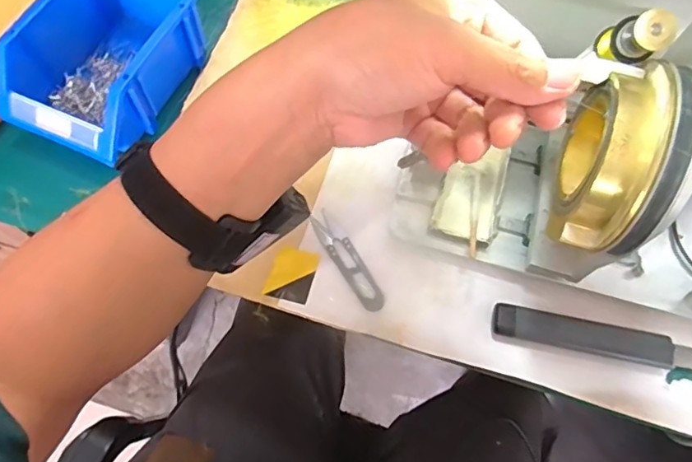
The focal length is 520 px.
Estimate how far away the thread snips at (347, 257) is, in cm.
44.9
